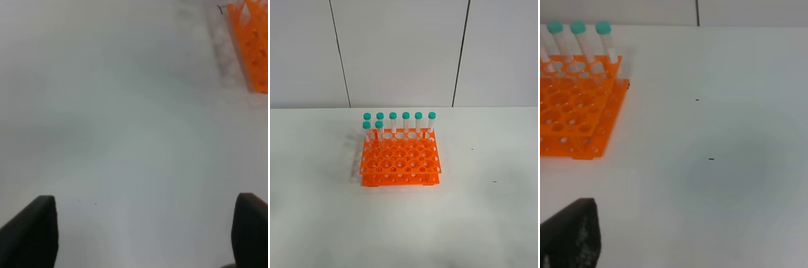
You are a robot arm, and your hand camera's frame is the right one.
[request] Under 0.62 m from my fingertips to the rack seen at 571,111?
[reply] Yep.
